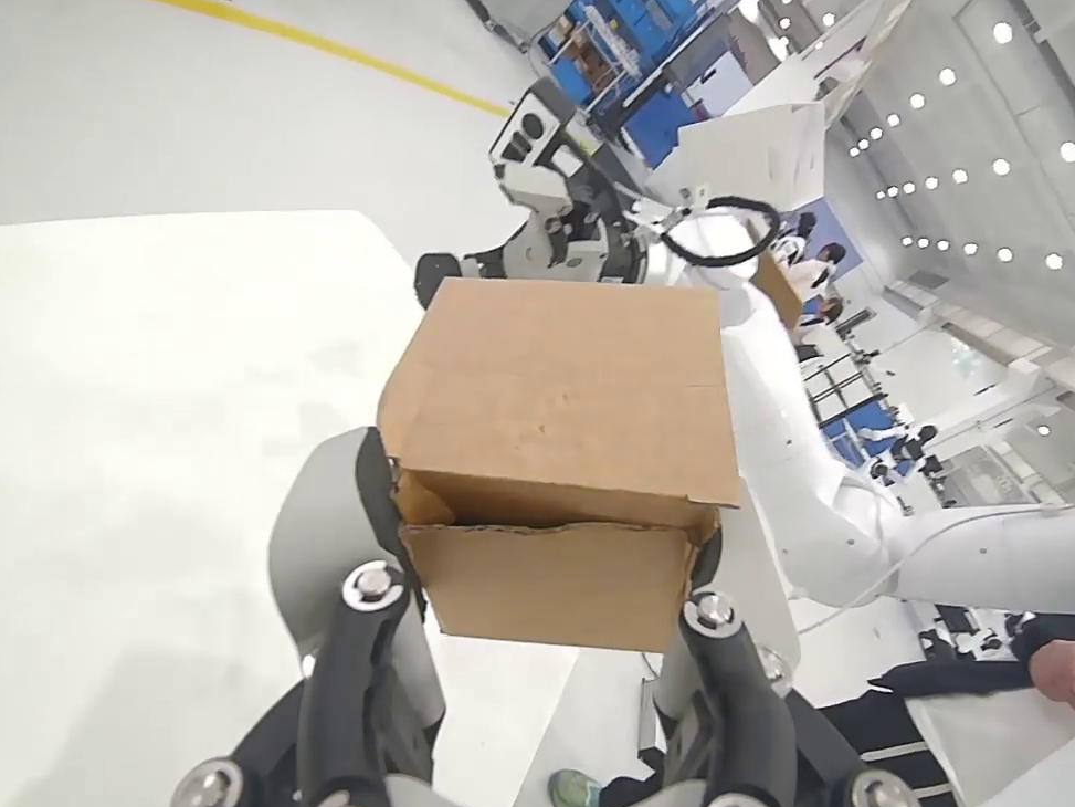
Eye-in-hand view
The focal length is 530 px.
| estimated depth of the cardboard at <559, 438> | 4.4 inches. |
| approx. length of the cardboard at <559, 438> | 3.9 inches. |
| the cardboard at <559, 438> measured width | 2.8 inches. |
